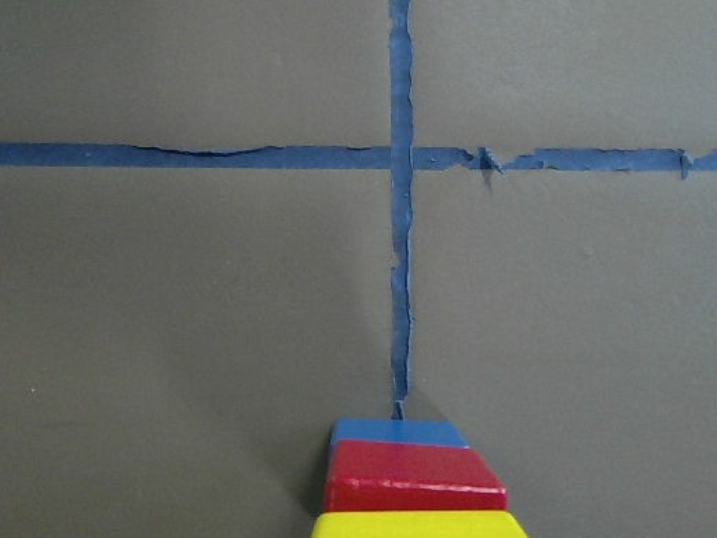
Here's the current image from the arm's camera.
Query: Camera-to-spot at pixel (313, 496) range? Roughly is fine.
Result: approximately 27 cm
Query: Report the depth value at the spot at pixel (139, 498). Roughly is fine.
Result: approximately 27 cm
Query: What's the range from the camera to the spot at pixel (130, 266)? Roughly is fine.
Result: approximately 28 cm
